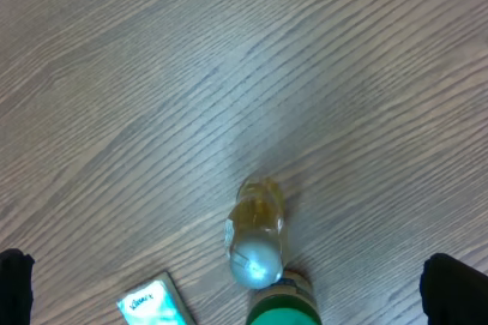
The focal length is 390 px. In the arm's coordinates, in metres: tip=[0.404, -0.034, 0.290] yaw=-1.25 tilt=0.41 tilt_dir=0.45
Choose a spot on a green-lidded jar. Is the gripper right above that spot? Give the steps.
Green-lidded jar: pixel (283, 324)
Spot straight below the gripper: (255, 158)
Error right in the image ≈ 0.025 m
Error up in the image ≈ -0.124 m
Image right, in the arm's axes = (cos(yaw), sin(yaw)) = (cos(-1.25), sin(-1.25)) = (0.315, -0.949)
Image up, in the arm's axes = (-sin(yaw), cos(yaw)) = (0.949, 0.315)
Move = error right · image right + error up · image up = 0.025 · (0.315, -0.949) + (-0.124) · (0.949, 0.315) = (-0.110, -0.063) m
New position = tip + move = (0.404, -0.034) + (-0.110, -0.063) = (0.294, -0.097) m
Distance to move = √((-0.110)² + (-0.063)²) = 0.127 m
Lined up (within 0.02 m)? 0.127 ≥ 0.02, so no
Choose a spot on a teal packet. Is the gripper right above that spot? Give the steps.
Teal packet: pixel (152, 308)
Spot straight below the gripper: (255, 158)
Error right in the image ≈ -0.098 m
Error up in the image ≈ -0.146 m
Image right, in the arm's axes = (cos(yaw), sin(yaw)) = (cos(-1.25), sin(-1.25)) = (0.315, -0.949)
Image up, in the arm's axes = (-sin(yaw), cos(yaw)) = (0.949, 0.315)
Move = error right · image right + error up · image up = -0.098 · (0.315, -0.949) + (-0.146) · (0.949, 0.315) = (-0.169, 0.047) m
New position = tip + move = (0.404, -0.034) + (-0.169, 0.047) = (0.235, 0.013) m
Distance to move = √((-0.169)² + 0.047²) = 0.175 m
Lined up (within 0.02 m)? 0.175 ≥ 0.02, so no
